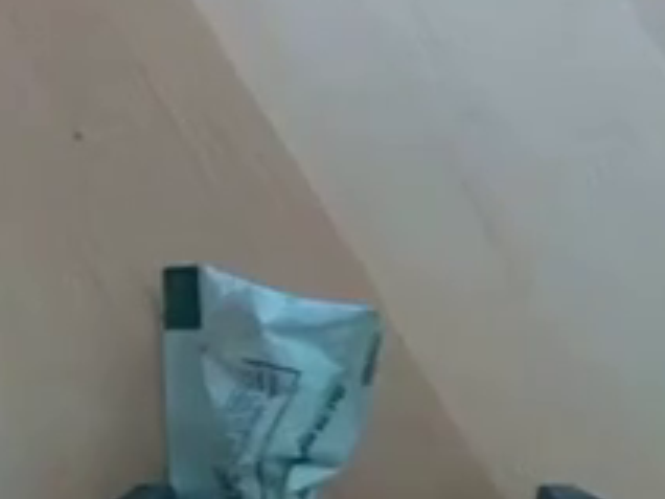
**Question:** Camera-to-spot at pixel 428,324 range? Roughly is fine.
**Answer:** 110 mm

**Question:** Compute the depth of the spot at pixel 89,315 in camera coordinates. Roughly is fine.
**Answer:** 105 mm

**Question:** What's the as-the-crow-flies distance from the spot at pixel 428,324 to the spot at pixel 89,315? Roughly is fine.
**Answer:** 36 mm

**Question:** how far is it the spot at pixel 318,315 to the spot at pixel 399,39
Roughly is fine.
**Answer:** 34 mm

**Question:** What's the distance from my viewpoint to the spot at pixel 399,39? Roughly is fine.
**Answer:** 114 mm

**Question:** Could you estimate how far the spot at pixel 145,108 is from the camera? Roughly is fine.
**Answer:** 109 mm

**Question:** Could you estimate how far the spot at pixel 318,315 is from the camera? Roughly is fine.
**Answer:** 99 mm

